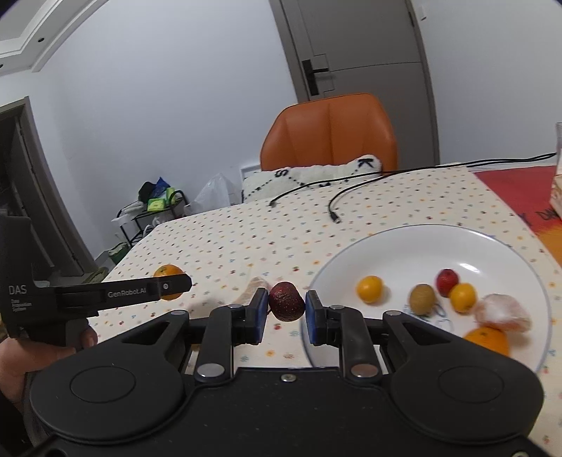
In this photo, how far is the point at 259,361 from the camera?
211 mm

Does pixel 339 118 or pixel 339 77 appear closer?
pixel 339 118

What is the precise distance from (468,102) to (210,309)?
4.582 ft

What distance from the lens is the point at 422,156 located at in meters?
1.579

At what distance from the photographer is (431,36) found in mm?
1026

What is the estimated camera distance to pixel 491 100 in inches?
30.07

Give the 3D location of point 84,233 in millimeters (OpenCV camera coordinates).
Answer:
(-2133, 12, 2138)

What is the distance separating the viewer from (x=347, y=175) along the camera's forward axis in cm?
74.6

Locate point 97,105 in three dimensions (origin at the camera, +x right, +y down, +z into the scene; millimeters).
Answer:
(-1609, -1061, 1573)

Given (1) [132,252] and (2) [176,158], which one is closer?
(1) [132,252]

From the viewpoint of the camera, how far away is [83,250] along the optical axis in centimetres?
209.7

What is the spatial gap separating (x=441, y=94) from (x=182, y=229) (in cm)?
157.2

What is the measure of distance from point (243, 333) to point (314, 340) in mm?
27

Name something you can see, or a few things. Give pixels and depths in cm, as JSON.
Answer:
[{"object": "plate", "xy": [404, 246], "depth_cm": 25.3}]

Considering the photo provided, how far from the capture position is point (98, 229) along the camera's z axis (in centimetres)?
222.7

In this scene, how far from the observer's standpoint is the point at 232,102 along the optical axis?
155.0 cm

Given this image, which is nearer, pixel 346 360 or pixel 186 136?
pixel 346 360

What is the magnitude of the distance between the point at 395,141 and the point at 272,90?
1115mm
